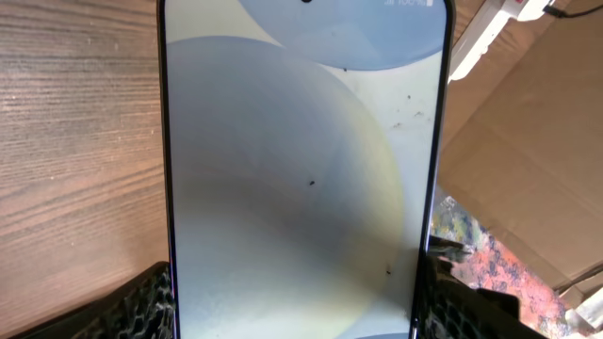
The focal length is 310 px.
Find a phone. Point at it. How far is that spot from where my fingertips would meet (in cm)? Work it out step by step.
Where the fingertips would meet: at (299, 278), depth ≈ 9.5 cm
Phone: at (304, 80), depth ≈ 7.6 cm
Forward = object depth - fingertip depth = 7.6 - 9.5 = -1.9 cm
Right of the fingertips ≈ 0.2 cm
Down from the fingertips ≈ -5.6 cm
Total distance = sqrt(forward^2 + right^2 + down^2) = sqrt((-1.9)^2 + 0.2^2 + (-5.6)^2) = 5.9 cm
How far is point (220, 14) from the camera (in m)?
0.071
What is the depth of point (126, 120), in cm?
20.6
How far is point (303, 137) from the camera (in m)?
0.079
